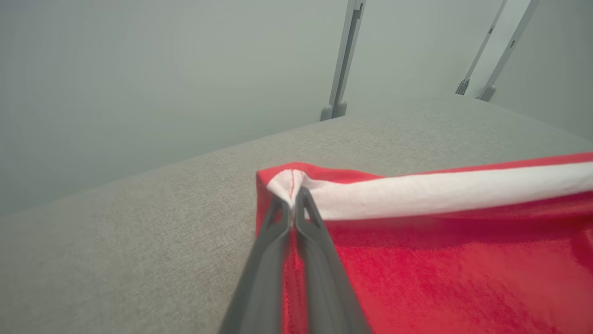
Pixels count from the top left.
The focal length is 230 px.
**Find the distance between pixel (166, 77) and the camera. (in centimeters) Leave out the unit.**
38.9

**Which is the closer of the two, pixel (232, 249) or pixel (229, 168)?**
pixel (232, 249)

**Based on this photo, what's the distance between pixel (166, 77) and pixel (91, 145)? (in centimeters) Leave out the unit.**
17.6

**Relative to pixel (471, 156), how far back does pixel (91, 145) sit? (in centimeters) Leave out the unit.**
9.1

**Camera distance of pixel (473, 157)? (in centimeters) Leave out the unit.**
29.0

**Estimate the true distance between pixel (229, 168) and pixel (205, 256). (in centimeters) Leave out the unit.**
10.2

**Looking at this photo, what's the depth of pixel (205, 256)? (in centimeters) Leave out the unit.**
14.8

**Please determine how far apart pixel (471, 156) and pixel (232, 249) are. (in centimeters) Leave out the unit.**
31.5

